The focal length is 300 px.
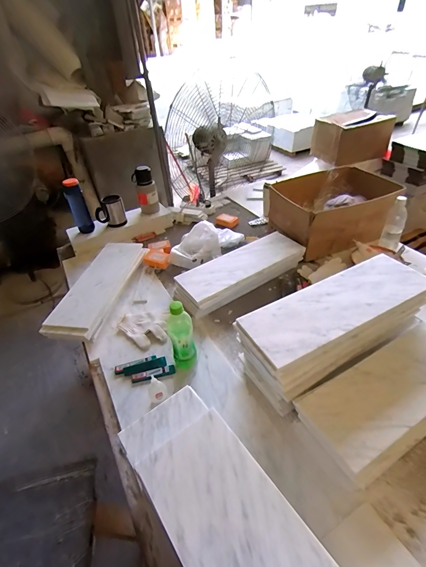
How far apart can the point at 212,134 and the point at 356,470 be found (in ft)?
5.010

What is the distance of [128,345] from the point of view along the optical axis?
874 millimetres

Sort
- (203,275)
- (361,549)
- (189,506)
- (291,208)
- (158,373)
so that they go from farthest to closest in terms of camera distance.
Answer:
(291,208) → (203,275) → (158,373) → (361,549) → (189,506)

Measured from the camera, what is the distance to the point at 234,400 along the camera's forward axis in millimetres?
719

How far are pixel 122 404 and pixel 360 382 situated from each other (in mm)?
554

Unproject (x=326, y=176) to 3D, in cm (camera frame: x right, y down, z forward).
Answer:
(47.4, -45.0, 127.6)

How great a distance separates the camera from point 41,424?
1529mm

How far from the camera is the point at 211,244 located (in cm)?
117.9

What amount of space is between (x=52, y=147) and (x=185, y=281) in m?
1.886

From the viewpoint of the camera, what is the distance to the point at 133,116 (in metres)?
2.165

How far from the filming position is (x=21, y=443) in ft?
4.786

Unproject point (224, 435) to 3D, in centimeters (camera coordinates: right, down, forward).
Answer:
(1.9, 24.5, 48.8)

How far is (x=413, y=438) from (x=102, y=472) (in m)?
1.259

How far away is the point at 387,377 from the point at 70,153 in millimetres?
2379

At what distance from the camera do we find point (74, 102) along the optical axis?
6.861 feet

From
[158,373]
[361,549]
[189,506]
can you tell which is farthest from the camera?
[158,373]

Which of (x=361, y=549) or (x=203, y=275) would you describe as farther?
(x=203, y=275)

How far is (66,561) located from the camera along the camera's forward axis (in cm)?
63.6

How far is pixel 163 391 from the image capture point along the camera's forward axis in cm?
71.9

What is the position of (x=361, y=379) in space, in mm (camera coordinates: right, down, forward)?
(318, 204, 649)

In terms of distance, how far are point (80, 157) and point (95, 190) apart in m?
0.261

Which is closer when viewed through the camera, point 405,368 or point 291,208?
point 405,368

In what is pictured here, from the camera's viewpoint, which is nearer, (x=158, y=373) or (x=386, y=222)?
(x=158, y=373)
